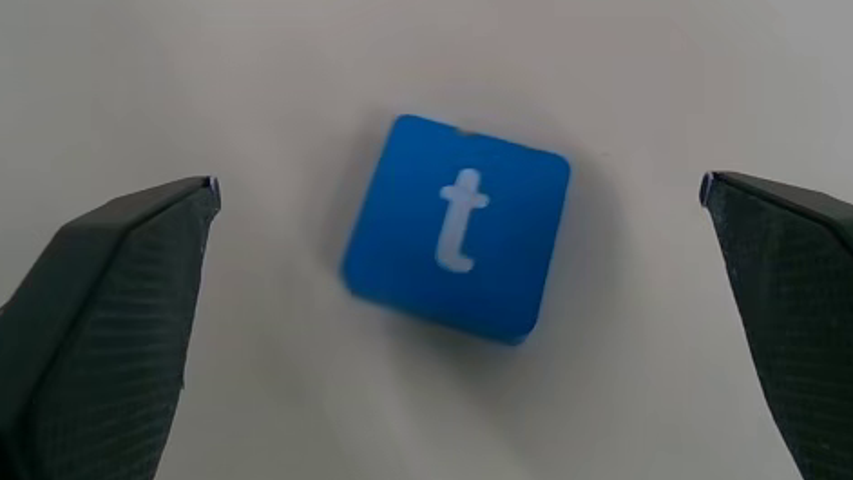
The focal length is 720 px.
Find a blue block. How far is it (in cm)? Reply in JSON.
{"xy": [451, 243], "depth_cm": 12.0}
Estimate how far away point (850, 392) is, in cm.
6.9
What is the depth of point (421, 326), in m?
0.122
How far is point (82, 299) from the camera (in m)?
0.065
